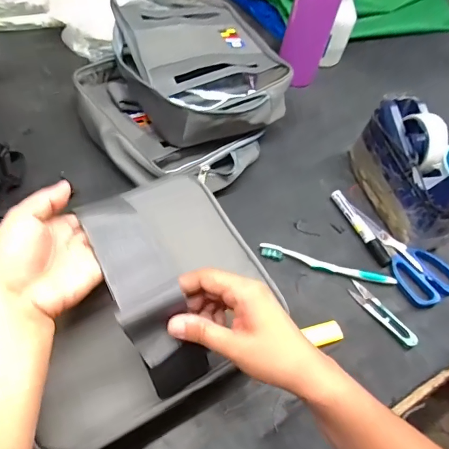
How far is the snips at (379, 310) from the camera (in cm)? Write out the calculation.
Opposite edges: (351, 281), (417, 344)
Real size parallel to the image plane ≈ 11.4 cm
Size in pixels = sqrt((417 - 351)^2 + (344 - 281)^2) = 91 px
Focal length ≈ 380 px
Depth = focal length * real size / size in pixels = 380 * 11.4 / 91 = 47.6 cm
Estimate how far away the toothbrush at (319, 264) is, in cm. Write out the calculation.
Opposite edges: (259, 248), (396, 282)
Real size parallel to the image plane ≈ 18.9 cm
Size in pixels = sqrt((396 - 259)^2 + (282 - 248)^2) = 141 px
Depth = focal length * real size / size in pixels = 380 * 18.9 / 141 = 50.9 cm
